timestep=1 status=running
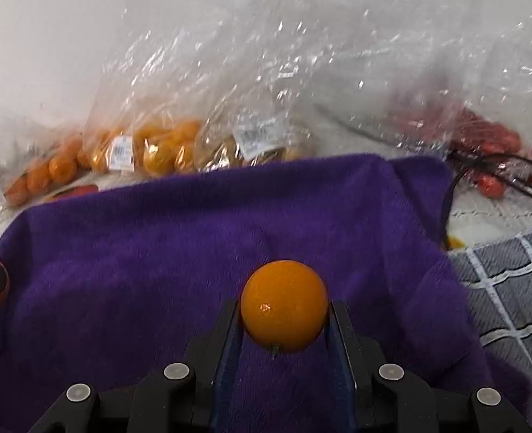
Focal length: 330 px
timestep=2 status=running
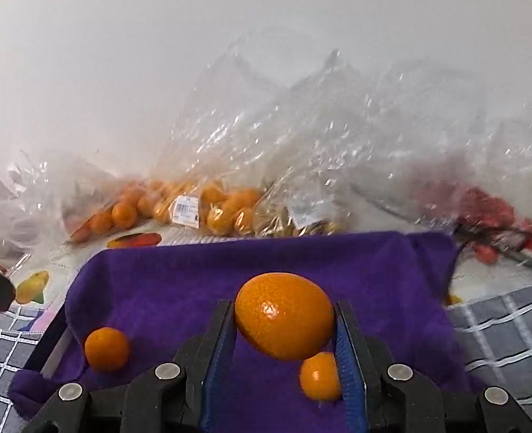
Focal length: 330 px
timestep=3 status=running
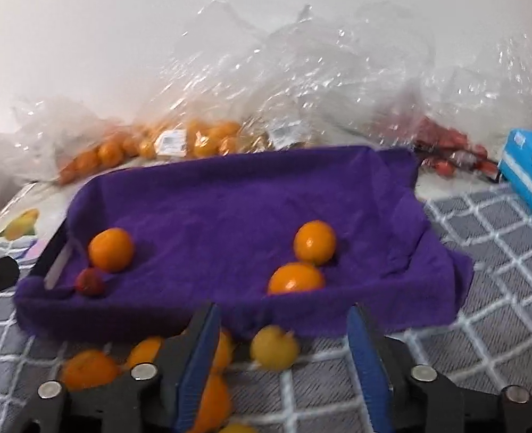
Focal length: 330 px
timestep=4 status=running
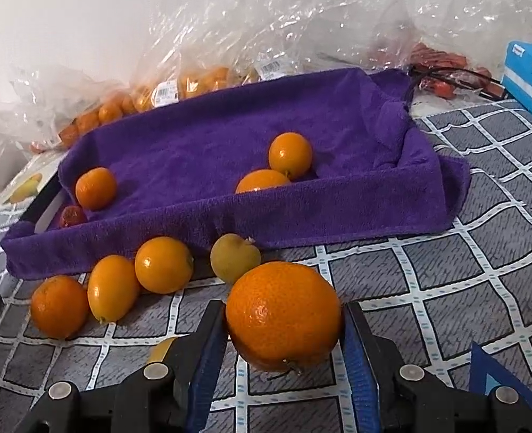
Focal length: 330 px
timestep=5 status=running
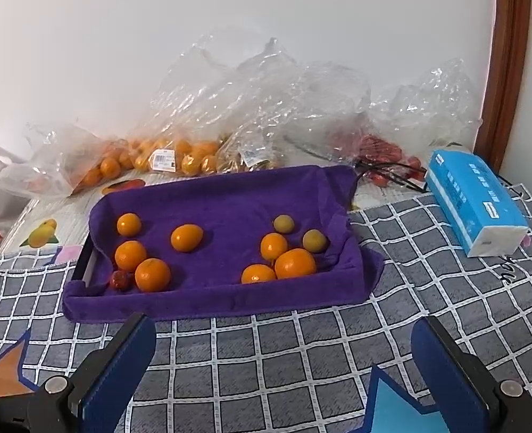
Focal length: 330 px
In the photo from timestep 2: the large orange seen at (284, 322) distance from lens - 10 cm
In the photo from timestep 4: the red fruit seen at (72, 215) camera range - 23 cm
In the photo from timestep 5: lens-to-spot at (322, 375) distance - 26 cm
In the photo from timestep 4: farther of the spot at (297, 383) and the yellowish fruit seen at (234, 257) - the yellowish fruit seen at (234, 257)
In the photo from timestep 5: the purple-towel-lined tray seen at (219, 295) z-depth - 31 cm
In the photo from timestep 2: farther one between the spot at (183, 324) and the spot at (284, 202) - the spot at (284, 202)
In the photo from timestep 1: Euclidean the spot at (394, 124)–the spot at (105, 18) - 37 cm
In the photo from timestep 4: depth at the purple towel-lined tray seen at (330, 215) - 17 cm
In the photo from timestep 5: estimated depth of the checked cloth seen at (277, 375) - 27 cm
